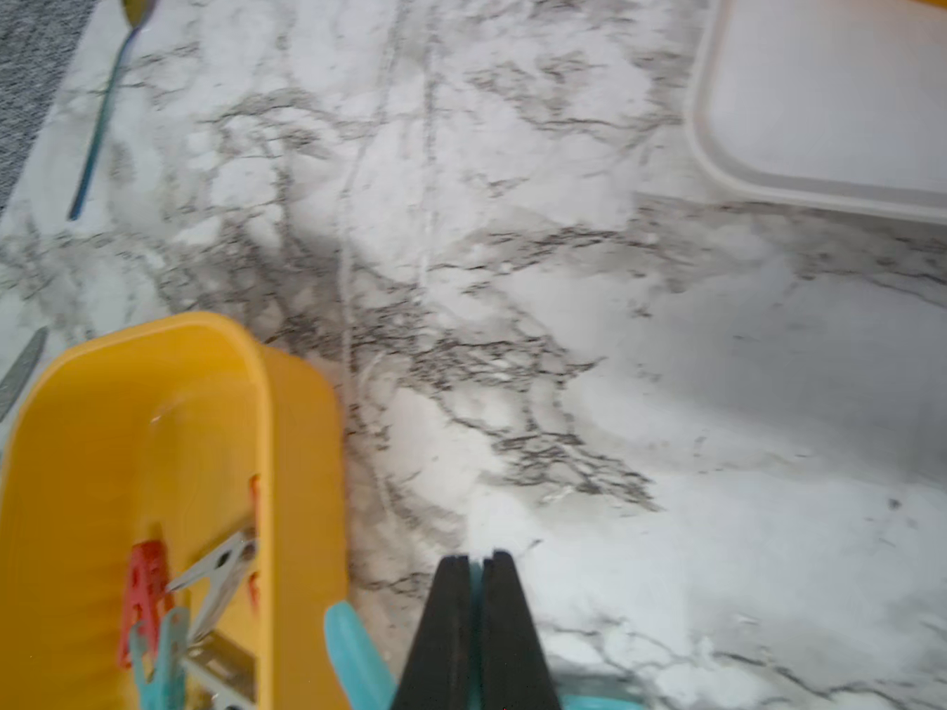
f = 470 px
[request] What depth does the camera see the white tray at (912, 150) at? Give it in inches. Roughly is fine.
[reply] 7 in
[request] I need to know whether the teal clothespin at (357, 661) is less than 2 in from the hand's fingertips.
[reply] yes
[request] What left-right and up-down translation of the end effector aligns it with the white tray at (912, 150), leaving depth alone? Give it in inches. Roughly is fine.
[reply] right: 6 in, up: 2 in
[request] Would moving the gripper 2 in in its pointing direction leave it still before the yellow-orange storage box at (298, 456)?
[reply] yes
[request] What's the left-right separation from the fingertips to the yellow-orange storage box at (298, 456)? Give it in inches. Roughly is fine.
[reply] left: 3 in
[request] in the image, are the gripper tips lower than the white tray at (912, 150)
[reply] yes
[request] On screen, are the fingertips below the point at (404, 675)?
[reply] no
